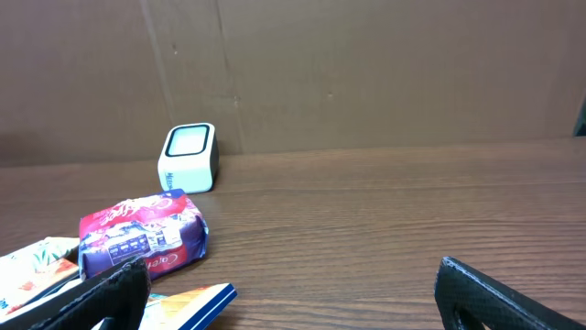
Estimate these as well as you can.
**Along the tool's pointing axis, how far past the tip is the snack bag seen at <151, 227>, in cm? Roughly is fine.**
19

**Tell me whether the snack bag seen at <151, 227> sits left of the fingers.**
yes

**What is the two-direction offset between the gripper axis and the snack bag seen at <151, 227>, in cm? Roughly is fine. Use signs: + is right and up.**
(-15, -13)

